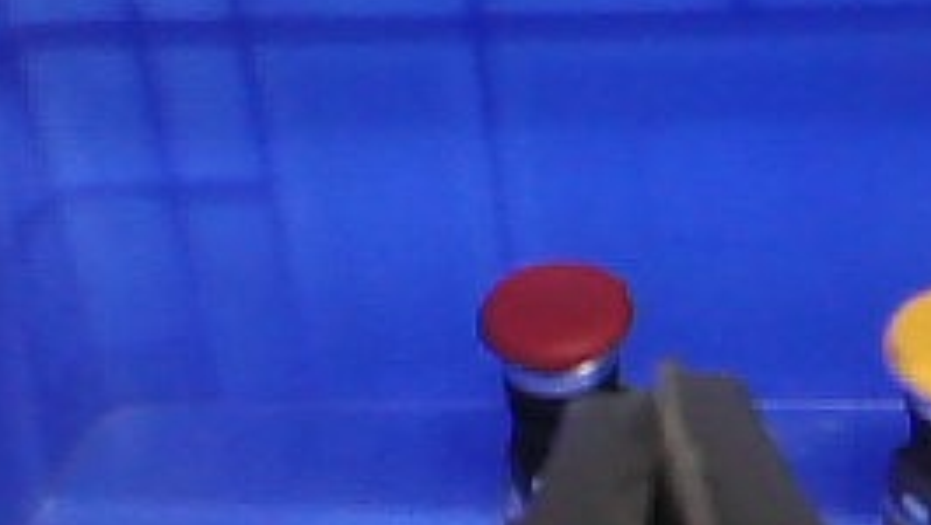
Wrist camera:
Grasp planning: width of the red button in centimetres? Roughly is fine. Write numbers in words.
four centimetres
